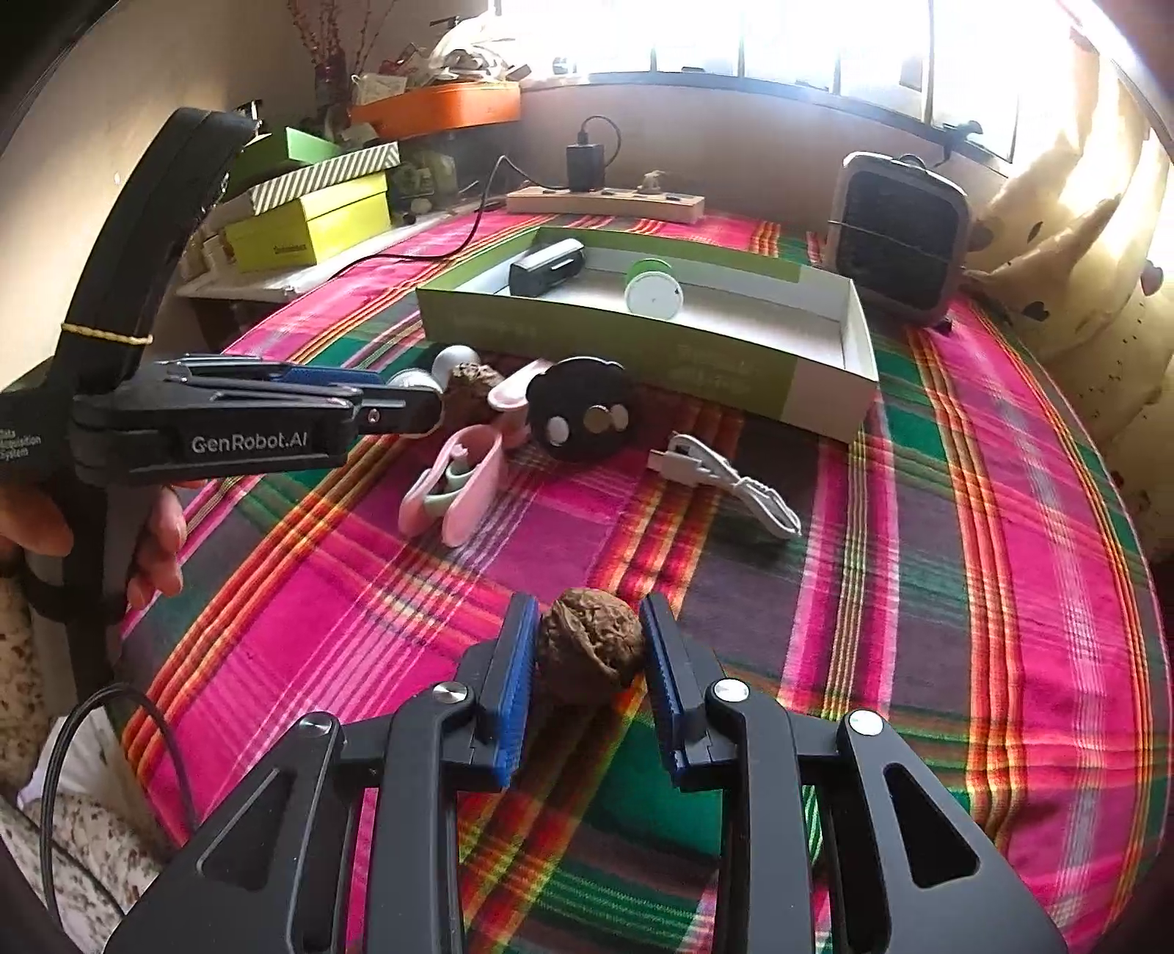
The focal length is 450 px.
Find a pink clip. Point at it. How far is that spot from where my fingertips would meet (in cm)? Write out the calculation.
Where the fingertips would meet: pixel (586, 618), depth ≈ 12.9 cm
Pink clip: pixel (458, 488), depth ≈ 15.7 cm
Ahead = object depth - fingertip depth = 15.7 - 12.9 = 2.8 cm
Right of the fingertips ≈ -4.5 cm
Down from the fingertips ≈ -3.8 cm
Distance = √(ahead² + right² + down²) = √(2.8² + (-4.5)² + (-3.8)²) = 6.5 cm
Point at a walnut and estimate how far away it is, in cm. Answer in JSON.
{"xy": [588, 634], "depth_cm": 10.5}
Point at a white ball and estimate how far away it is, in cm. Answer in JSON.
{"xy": [454, 356], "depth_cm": 19.6}
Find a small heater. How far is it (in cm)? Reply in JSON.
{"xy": [899, 227], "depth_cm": 23.7}
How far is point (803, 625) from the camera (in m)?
0.127
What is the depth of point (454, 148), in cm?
53.2
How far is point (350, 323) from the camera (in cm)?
29.2
